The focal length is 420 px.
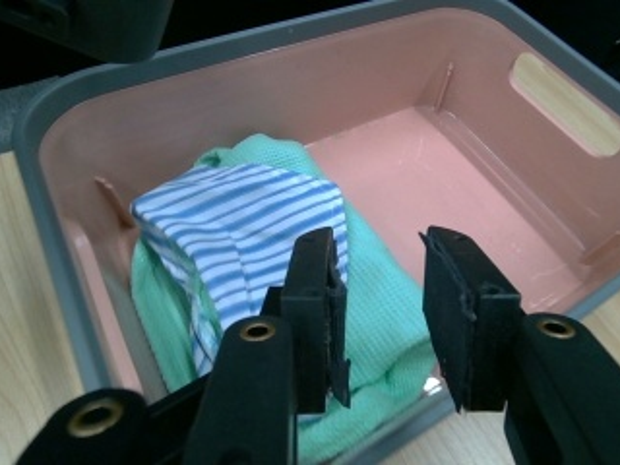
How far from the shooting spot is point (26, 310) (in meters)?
0.23

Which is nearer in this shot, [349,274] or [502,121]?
[349,274]

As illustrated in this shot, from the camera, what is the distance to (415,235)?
0.839 ft

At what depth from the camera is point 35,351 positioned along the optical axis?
0.711 feet

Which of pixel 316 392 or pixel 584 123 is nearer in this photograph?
pixel 316 392

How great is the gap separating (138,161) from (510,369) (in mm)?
219

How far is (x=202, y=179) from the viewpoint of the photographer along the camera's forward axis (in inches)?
9.32

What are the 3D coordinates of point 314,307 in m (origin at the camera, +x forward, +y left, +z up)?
(0.064, -0.001, -0.011)

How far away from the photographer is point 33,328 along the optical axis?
0.22 m

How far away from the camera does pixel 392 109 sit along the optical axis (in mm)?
309

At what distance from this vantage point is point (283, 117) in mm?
266

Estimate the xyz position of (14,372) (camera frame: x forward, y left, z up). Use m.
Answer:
(0.211, 0.140, -0.067)

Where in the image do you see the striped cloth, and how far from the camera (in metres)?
(235, 223), 0.226 metres

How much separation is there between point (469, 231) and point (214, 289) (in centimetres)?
15.8

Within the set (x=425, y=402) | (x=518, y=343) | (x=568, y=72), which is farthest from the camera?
(x=568, y=72)

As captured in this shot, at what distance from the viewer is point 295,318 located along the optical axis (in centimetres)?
6.6

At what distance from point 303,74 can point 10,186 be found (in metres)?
0.19

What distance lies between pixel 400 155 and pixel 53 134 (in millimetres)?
201

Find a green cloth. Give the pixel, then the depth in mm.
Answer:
(380, 301), 200 mm
